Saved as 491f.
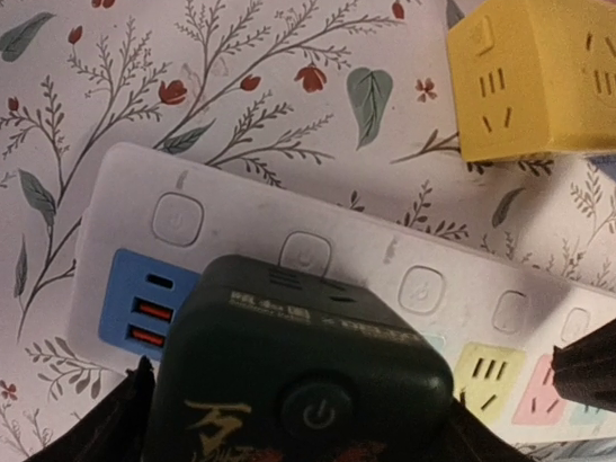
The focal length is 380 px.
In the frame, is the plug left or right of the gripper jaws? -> left
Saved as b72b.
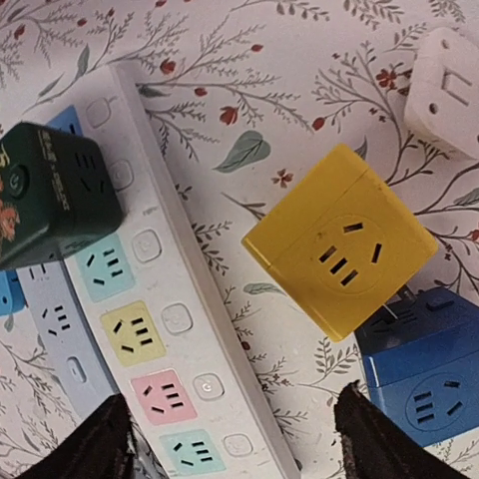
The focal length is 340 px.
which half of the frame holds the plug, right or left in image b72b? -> right
